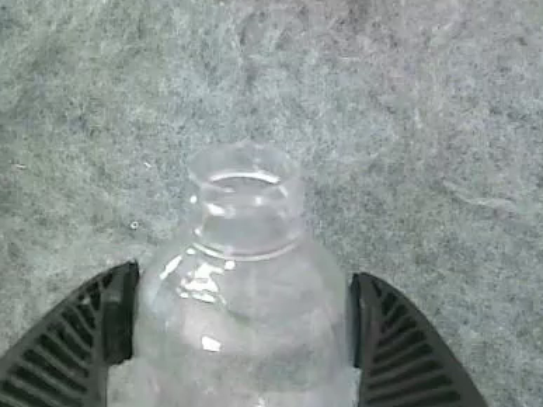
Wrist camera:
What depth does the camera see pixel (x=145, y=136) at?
~22.3 cm
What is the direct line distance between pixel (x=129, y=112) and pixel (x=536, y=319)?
~15.6 cm
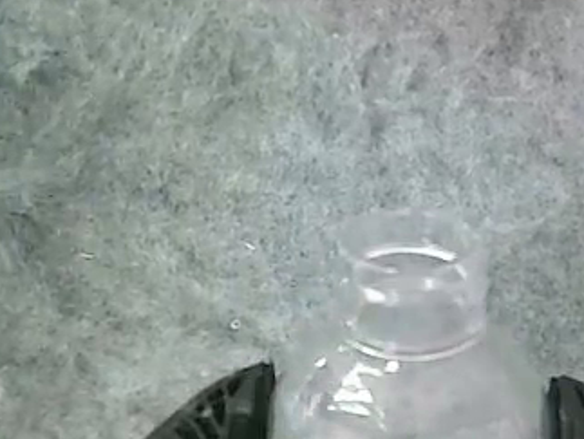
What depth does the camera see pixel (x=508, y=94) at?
~22.3 cm
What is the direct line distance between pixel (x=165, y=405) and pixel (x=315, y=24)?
~11.4 cm
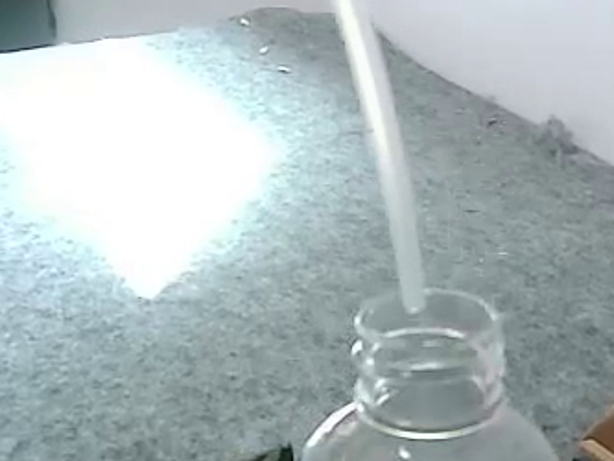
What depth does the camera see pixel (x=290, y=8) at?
~72.6 cm
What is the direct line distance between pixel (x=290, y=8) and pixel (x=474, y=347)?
~64.5 cm
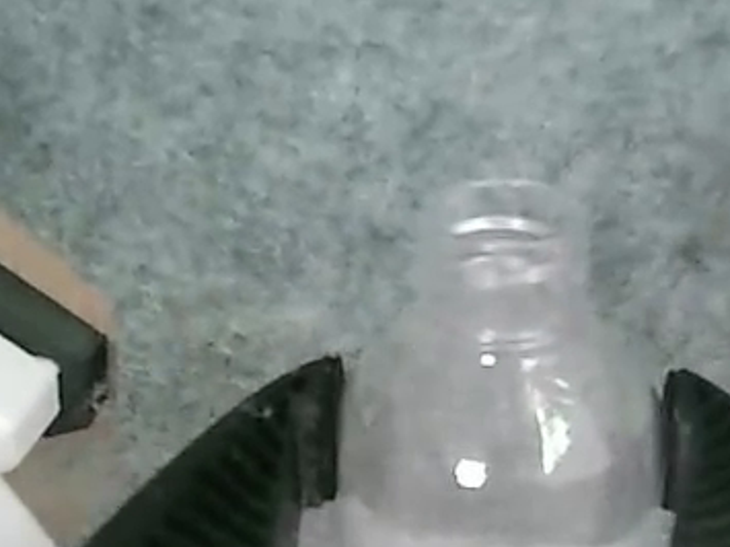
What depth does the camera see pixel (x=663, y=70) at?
~11.5 cm
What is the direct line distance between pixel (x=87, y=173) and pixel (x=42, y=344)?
~2.8 cm
